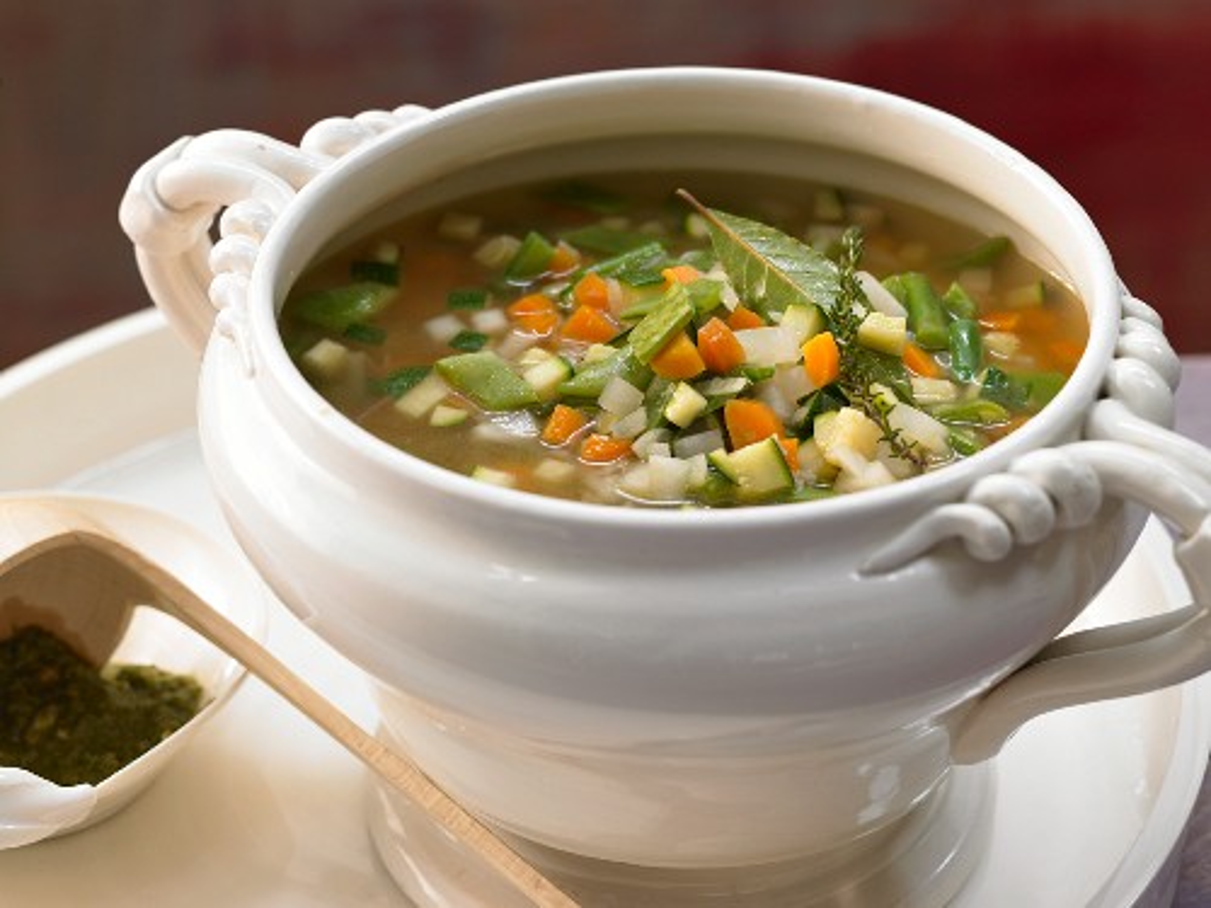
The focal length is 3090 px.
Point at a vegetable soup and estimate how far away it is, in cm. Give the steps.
Location: (681, 340)
Edges: (282, 332), (1081, 340)
Span in pixels = √((1081 - 282)² + (340 - 332)²) = 799 px
Physical span ≈ 20.3 cm
Distance from the camera = focal length · physical span / span in pixels = 3090 · 20.3 / 799 = 78.5 cm
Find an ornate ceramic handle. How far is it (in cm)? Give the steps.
Location: (238, 204)
Edges: (146, 284), (422, 107)
Span in pixels = √((422 - 146)² + (284 - 107)²) = 328 px
Physical span ≈ 8.4 cm
Distance from the camera = focal length · physical span / span in pixels = 3090 · 8.4 / 328 = 79.1 cm
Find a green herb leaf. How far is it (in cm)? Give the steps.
Location: (768, 262)
Edges: (679, 194), (834, 303)
Span in pixels = √((834 - 679)² + (303 - 194)²) = 189 px
Physical span ≈ 4.8 cm
Distance from the camera = focal length · physical span / span in pixels = 3090 · 4.8 / 189 = 78.5 cm
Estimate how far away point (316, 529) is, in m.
0.705
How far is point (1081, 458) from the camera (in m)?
0.685
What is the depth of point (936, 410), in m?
0.765
